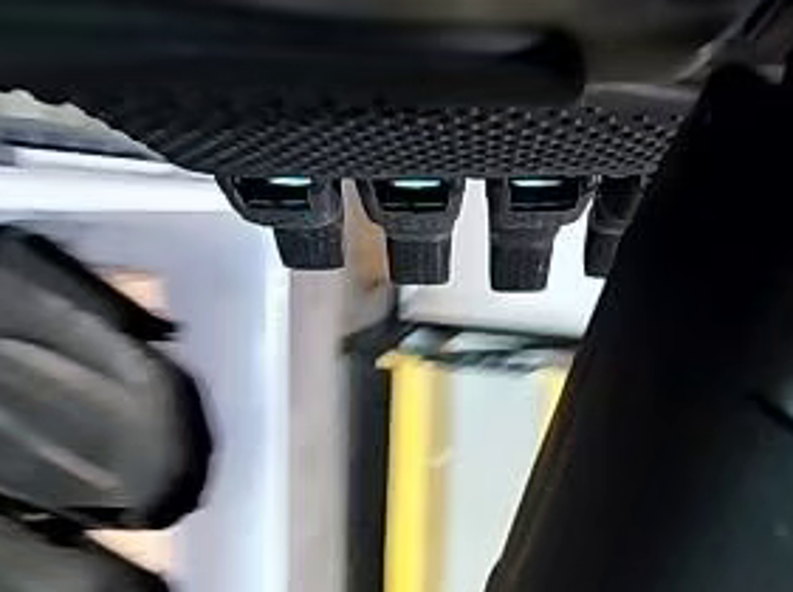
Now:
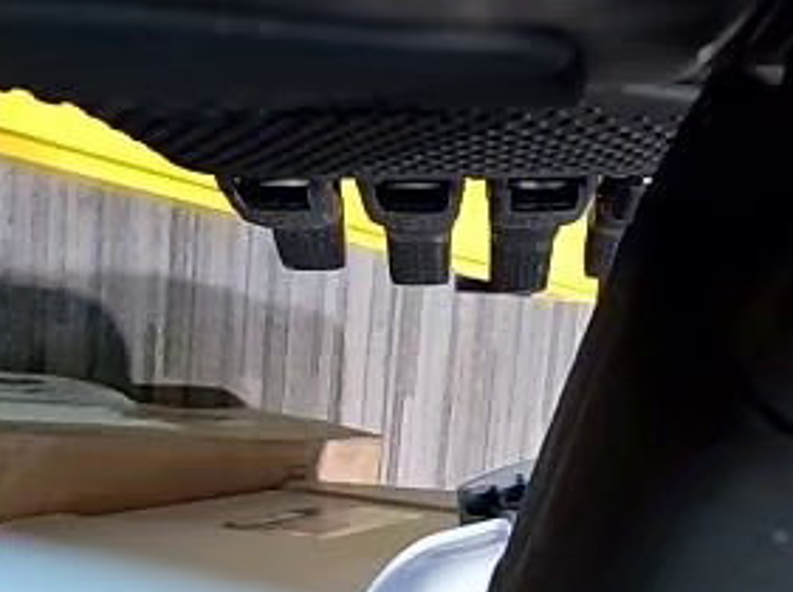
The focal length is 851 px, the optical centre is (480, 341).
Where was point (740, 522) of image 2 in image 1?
on the gripper
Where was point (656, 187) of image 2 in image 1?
on the gripper
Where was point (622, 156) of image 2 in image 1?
on the gripper
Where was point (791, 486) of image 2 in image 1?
on the gripper
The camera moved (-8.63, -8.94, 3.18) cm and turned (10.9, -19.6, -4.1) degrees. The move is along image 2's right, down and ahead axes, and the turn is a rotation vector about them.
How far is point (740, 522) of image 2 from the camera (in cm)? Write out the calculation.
In image 1: it moves with the camera, so can't triangulate
Estimated depth ≈ 6.6 cm
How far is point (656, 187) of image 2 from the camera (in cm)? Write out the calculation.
In image 1: it moves with the camera, so can't triangulate
Estimated depth ≈ 7.0 cm
